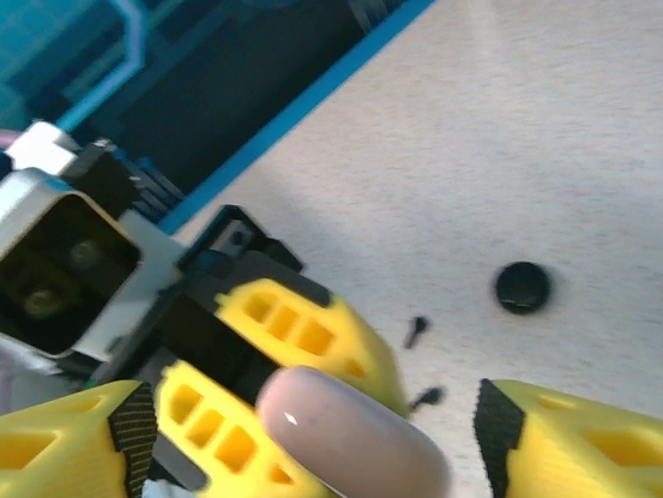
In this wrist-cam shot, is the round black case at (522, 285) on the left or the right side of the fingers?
right
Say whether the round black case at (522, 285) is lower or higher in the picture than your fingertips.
higher
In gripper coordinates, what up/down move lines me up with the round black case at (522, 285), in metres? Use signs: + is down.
0.146
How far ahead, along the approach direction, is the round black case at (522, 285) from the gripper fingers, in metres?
0.269
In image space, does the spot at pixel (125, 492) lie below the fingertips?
yes
